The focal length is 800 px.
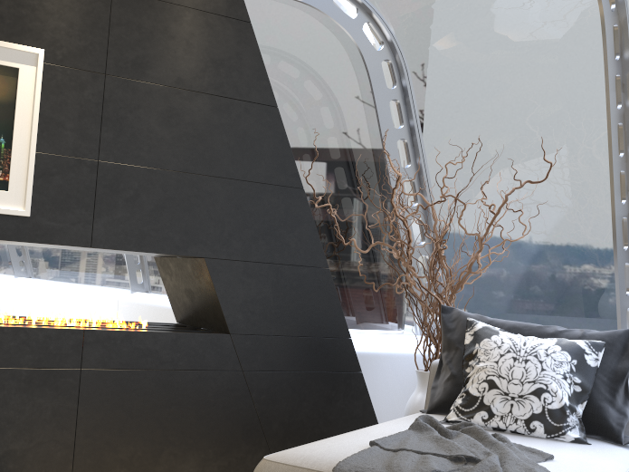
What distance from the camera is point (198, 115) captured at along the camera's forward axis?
422cm

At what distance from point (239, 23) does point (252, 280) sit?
1.40 meters

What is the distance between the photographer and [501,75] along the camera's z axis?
222 inches

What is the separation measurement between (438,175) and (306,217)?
1.84m

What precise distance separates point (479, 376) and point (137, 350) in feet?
5.52

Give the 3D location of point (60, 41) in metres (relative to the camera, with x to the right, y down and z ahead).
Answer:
(-1.24, -0.95, 3.83)

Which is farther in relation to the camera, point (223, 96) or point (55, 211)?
point (223, 96)

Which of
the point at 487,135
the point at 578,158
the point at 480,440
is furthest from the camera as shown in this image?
the point at 487,135

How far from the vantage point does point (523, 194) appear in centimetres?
572

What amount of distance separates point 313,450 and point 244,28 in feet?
7.89

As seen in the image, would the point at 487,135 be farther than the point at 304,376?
Yes

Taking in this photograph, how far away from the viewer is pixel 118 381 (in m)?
3.96

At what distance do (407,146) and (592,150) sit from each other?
135 cm

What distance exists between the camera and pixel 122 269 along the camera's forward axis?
4370mm

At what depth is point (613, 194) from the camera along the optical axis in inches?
199

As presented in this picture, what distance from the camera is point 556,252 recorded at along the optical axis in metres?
5.66

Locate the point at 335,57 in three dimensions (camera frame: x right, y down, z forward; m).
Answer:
(0.15, -1.29, 5.82)

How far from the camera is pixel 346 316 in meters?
5.84

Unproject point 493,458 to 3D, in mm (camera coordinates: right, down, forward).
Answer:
(601, 750, 2749)

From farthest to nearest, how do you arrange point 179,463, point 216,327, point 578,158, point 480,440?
point 578,158 → point 216,327 → point 179,463 → point 480,440

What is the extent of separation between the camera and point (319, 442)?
3.18 m

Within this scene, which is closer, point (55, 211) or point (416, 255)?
point (55, 211)

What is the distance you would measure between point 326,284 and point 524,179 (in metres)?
1.86
